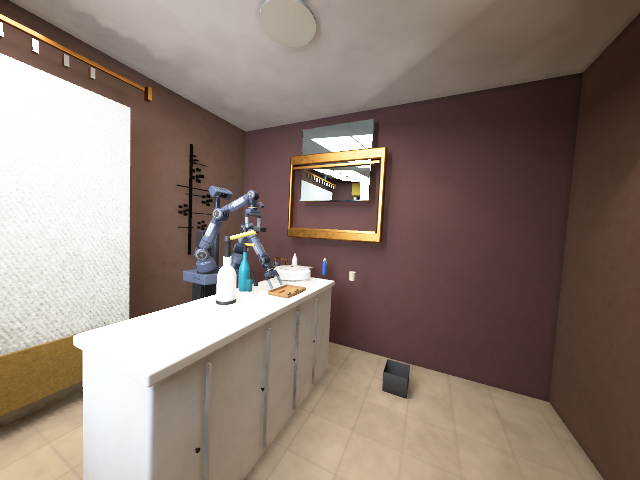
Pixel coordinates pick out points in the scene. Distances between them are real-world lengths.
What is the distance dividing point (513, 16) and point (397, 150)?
3.797 feet

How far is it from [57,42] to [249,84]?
4.269 feet

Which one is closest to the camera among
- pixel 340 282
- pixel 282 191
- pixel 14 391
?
pixel 14 391

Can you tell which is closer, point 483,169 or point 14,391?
point 14,391

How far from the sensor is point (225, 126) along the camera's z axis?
294.9 cm

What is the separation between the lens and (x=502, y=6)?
1.318 m

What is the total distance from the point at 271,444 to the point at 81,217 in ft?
6.538

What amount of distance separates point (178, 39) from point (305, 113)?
1313 mm

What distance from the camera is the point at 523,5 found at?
51.45 inches

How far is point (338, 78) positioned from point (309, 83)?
10.75 inches

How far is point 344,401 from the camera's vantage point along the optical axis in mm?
1839

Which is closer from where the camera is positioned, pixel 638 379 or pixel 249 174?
pixel 638 379

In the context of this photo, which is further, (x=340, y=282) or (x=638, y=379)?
(x=340, y=282)

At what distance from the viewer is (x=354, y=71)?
191.9 cm

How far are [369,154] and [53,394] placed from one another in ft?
10.645

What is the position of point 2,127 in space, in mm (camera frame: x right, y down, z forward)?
(-1787, -633, 1299)

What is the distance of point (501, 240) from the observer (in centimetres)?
205.1

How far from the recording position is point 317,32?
155.4 centimetres

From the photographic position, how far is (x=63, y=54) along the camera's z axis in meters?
1.491

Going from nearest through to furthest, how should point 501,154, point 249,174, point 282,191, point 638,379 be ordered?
point 638,379, point 501,154, point 282,191, point 249,174

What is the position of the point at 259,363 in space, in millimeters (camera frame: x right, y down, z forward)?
(-338, 689, 1289)

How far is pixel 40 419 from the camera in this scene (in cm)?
154.6

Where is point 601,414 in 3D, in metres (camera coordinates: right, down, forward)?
(1.686, 1.045, 1.383)
